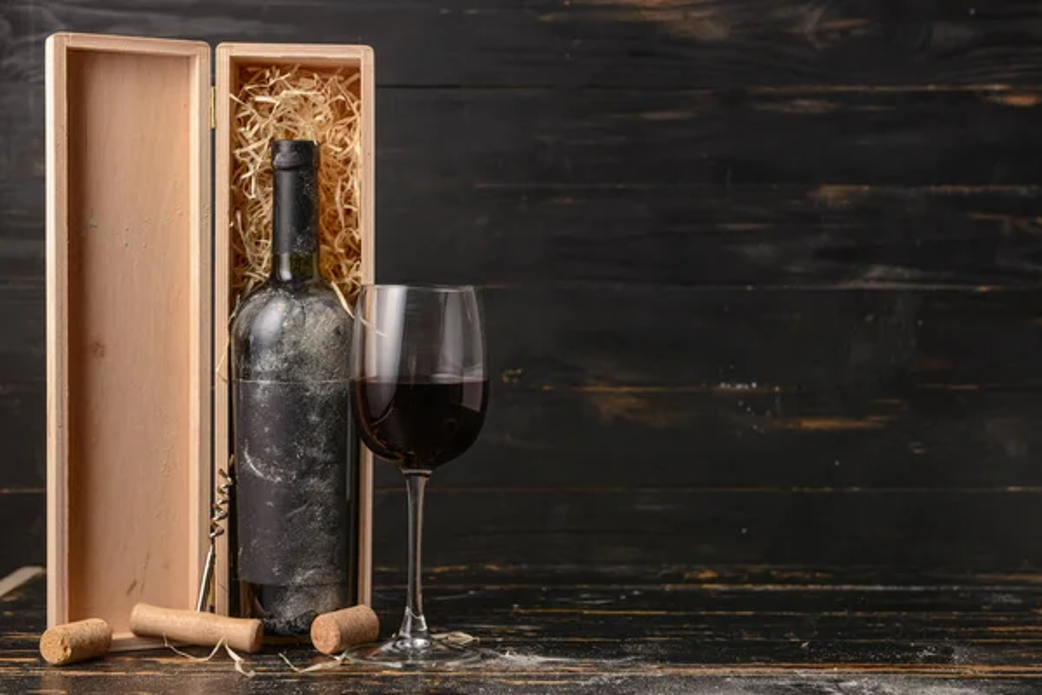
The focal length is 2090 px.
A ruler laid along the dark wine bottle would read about 1.0 feet.
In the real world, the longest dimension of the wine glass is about 0.7 feet.
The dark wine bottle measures 0.2 feet across.
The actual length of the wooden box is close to 1.2 feet.
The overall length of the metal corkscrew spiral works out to 0.3 feet.
